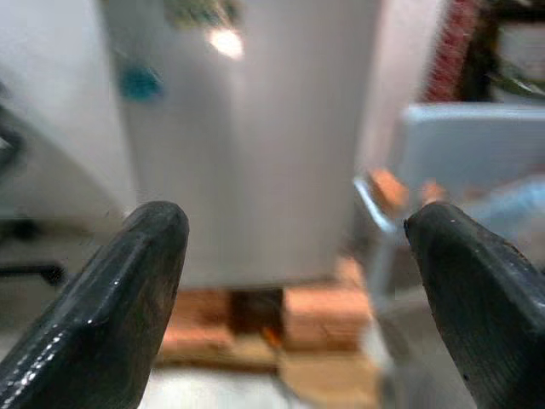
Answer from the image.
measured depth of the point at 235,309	98.0 centimeters
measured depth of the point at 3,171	83.2 centimeters
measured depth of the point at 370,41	55.7 centimeters
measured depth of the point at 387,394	83.3 centimeters
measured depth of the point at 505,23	87.3 centimeters
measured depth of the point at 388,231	81.3 centimeters
